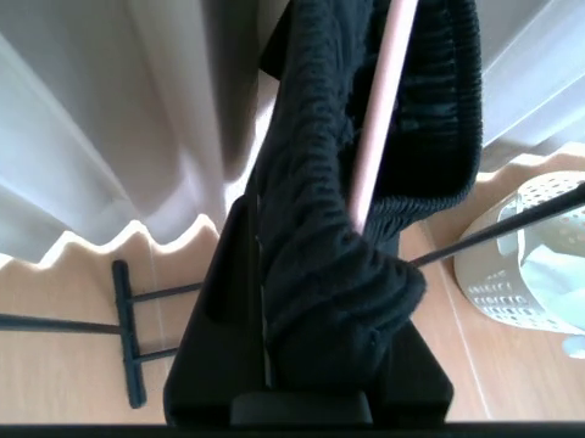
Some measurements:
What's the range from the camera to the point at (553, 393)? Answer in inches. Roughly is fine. Estimated at 47 in.
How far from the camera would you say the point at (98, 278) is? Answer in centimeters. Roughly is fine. I'd say 117 cm.
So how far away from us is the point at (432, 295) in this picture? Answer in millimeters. I'd say 1251 mm.
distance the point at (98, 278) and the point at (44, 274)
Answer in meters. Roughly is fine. ~0.17 m
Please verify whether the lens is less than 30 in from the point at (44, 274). No.
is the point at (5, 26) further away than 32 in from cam No.
